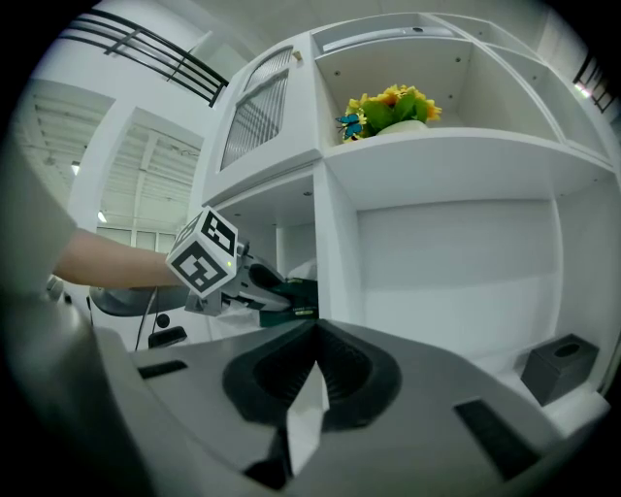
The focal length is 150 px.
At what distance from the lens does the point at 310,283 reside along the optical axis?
26.5cm

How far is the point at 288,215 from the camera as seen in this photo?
13.74 inches

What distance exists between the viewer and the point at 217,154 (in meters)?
0.278

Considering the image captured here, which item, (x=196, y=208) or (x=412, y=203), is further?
(x=196, y=208)

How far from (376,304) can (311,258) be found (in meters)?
0.220

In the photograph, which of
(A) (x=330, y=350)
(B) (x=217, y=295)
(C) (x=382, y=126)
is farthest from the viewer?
(C) (x=382, y=126)

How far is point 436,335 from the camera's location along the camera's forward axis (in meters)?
0.270

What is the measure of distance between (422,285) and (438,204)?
0.679 ft

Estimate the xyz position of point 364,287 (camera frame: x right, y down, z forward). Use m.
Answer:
(0.137, 0.108, 0.369)

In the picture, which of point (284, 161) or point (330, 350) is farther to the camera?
point (284, 161)

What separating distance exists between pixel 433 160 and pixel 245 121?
371 mm

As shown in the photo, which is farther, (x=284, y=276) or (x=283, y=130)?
(x=284, y=276)

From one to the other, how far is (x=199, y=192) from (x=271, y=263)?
38.37 inches

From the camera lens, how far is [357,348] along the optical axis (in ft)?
0.208

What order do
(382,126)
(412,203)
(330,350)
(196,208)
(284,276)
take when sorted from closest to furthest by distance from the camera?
(330,350) < (382,126) < (412,203) < (284,276) < (196,208)

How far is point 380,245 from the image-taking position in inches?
14.03

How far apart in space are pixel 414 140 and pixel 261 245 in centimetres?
42.0

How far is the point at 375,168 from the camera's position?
0.605ft

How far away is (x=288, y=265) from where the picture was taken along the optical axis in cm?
46.9

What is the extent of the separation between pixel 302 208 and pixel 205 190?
0.232 meters

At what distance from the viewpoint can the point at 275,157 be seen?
18.6 centimetres

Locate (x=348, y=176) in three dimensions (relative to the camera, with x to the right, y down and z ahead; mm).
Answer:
(55, -108, 208)

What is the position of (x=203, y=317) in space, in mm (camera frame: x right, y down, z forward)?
(-512, 333, 556)
